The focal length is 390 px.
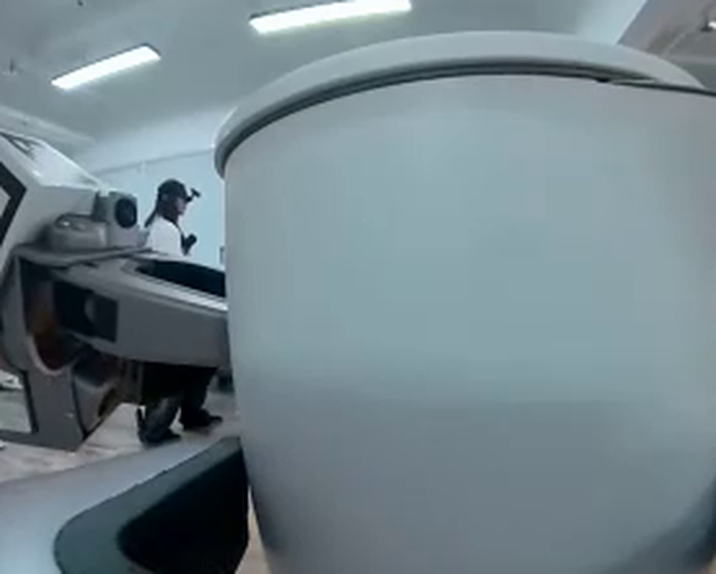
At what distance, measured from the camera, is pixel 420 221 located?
6.3cm

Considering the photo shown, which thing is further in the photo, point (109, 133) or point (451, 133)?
point (109, 133)

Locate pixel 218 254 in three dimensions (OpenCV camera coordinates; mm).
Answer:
(-1485, -327, 4233)

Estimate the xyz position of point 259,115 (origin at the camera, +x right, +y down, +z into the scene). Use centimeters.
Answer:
(-2.2, -3.6, 8.2)

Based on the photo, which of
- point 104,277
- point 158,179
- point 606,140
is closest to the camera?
point 606,140

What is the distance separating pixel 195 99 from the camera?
4.161 metres

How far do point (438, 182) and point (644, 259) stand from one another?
0.129ft

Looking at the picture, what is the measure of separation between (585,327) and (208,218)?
455.5 cm

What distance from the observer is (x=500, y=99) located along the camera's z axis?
57 mm

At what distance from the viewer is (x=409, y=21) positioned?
3427 millimetres

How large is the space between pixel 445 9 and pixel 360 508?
4.363 m

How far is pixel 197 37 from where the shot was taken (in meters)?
3.743

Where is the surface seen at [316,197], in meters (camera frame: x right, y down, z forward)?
(-0.008, -0.016, 0.073)

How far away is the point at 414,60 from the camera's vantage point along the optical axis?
6.3cm

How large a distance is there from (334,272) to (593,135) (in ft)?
0.170

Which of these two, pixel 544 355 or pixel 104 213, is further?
pixel 104 213

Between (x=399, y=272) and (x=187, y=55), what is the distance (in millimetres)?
5149

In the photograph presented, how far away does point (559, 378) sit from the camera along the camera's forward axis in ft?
0.189

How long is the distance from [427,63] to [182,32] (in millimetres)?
4779

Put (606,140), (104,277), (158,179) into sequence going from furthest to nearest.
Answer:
(158,179)
(104,277)
(606,140)

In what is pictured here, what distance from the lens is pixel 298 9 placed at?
8.316ft

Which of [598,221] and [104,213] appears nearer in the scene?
[598,221]

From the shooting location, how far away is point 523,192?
0.058 m
